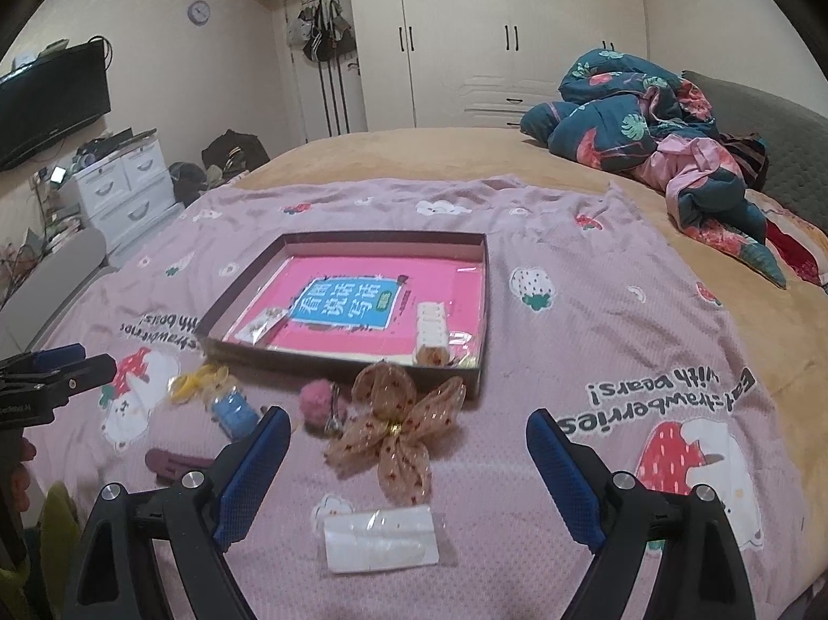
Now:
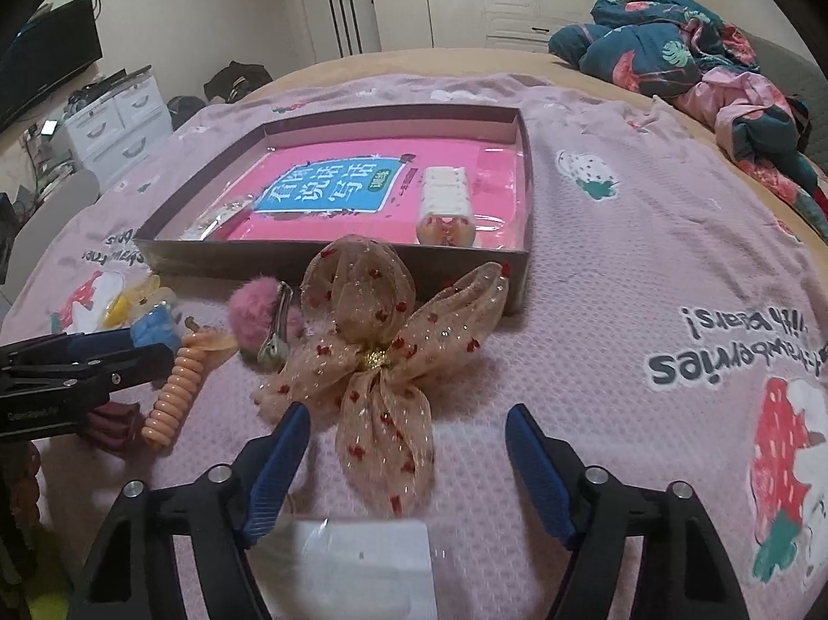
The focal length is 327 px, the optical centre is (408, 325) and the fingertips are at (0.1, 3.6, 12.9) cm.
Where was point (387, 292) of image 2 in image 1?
[401, 394]
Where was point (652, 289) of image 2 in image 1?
[567, 375]
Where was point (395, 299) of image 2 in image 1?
[406, 397]
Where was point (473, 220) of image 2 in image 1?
[449, 342]
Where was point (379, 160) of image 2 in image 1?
[382, 281]
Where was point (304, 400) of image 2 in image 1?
[359, 452]
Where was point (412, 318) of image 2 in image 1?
[416, 407]
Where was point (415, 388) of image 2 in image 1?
[420, 443]
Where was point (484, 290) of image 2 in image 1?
[453, 392]
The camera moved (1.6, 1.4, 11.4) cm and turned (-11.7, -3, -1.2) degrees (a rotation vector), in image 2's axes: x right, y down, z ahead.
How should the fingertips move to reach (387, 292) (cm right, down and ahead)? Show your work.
Match in image 1: (401, 394)
Lens distortion: small
Without the rotation = (401, 394) rotated by (11.7, 3, 1.2) degrees = (417, 326)
Shift in y = 326 - 292 = 34 px
Pixels from centre = 326 - 325 = 1 px
Depth = (focal length · move down - pixels from centre · move ahead) / shift = (327 · 1.4 - 1 · 11.4) / 34 = (457.8 - 11.4) / 34 = 446.4 / 34 = 13.1 cm
Right of the camera = (x - centre x) · depth / focal length = (387 - 408) · 13.1 / 327 = -0.8 cm
Down from the camera = (y - centre y) · depth / focal length = (292 - 325) · 13.1 / 327 = -1.3 cm
From the fingertips = (right, down, depth) - fingertips = (-0.8, -1.3, 13.1) - (0.1, 3.6, 12.9) = (-0.9, -4.9, 0.2) cm
Would the fingertips close on that exact spot? no
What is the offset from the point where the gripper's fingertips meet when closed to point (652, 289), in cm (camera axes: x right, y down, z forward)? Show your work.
Match in image 1: (567, 375)
Lens distortion: too large to triangulate
Depth ≈ 14.8 cm
Right of the camera ≈ 14.0 cm
Down from the camera ≈ -2.1 cm
From the fingertips = (right, down, depth) - fingertips = (14.0, -2.1, 14.8) - (0.1, 3.6, 12.9) = (13.9, -5.7, 1.9) cm
Would the fingertips close on that exact spot? no
